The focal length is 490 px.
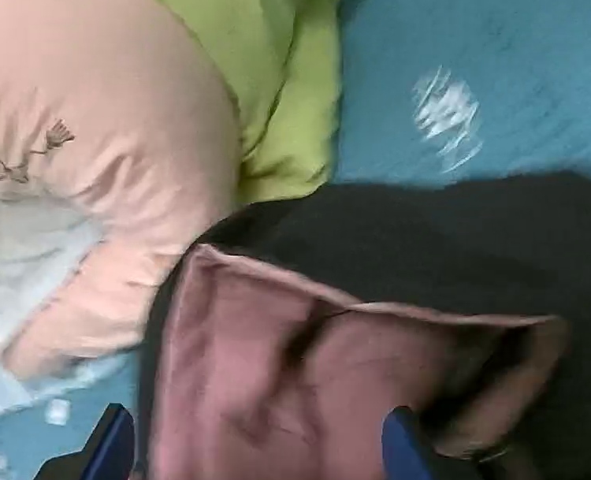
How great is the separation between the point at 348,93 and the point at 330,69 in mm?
41

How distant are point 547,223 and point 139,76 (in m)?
0.287

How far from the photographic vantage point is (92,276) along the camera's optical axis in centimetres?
43.0

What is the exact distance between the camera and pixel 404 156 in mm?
374

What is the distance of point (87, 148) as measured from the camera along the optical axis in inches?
12.73

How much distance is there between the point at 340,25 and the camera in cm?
51.0

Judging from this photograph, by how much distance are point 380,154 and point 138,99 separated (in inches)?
7.78

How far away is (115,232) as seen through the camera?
0.387 m

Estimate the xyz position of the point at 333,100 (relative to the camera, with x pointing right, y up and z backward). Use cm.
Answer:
(3.9, 13.7, -45.9)

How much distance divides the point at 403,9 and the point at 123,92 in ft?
0.966

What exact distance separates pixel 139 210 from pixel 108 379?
27.3 centimetres

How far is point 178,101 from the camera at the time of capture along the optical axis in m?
0.349

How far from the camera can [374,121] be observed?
0.415 meters

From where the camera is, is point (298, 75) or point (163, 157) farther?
point (298, 75)

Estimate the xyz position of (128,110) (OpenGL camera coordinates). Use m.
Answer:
(-0.119, 0.096, -0.327)

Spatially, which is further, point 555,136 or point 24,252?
point 24,252

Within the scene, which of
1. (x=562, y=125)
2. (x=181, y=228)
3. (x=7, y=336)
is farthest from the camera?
(x=7, y=336)

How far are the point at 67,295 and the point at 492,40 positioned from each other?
470 millimetres

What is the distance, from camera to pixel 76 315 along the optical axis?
0.465 m

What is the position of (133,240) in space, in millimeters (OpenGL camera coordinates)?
(-132, 1, -380)

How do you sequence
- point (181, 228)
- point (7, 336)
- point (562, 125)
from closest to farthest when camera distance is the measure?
point (562, 125), point (181, 228), point (7, 336)

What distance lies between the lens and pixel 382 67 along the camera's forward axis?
0.436 m

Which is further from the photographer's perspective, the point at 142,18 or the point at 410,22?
the point at 410,22
